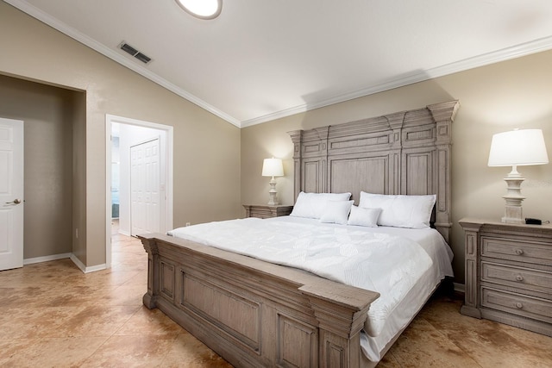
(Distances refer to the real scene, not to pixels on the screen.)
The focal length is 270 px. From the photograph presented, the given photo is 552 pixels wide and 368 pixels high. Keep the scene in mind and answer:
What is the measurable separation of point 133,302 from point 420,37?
11.9 ft

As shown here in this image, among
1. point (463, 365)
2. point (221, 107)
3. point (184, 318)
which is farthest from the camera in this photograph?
point (221, 107)

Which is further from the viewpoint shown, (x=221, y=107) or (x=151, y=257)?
(x=221, y=107)

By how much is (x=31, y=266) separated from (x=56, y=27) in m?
3.10

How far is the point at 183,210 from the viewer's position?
4.39 meters

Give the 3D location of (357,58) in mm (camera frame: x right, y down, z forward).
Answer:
(872, -1347, 2898)

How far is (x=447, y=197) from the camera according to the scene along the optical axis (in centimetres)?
277

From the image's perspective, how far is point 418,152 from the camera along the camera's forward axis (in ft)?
9.82

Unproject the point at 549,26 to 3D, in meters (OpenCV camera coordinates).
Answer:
(2.23, -1.29, 2.21)

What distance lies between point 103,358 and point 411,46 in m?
3.53

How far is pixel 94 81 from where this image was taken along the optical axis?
3.48 m

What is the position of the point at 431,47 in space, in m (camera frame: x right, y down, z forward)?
(1.49, -1.30, 2.59)

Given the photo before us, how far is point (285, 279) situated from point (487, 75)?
9.40 feet

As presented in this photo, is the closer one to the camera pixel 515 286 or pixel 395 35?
pixel 515 286

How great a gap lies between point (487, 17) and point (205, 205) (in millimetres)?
4212

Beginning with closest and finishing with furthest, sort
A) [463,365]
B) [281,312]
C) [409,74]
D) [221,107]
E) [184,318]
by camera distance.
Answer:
[281,312] < [463,365] < [184,318] < [409,74] < [221,107]

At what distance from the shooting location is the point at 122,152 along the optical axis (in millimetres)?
6145

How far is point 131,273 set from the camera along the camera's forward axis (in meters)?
3.37

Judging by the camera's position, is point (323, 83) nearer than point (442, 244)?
No

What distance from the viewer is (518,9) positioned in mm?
2086

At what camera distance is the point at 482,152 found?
267cm

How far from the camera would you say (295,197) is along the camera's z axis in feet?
13.5

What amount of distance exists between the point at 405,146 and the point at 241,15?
7.31 feet
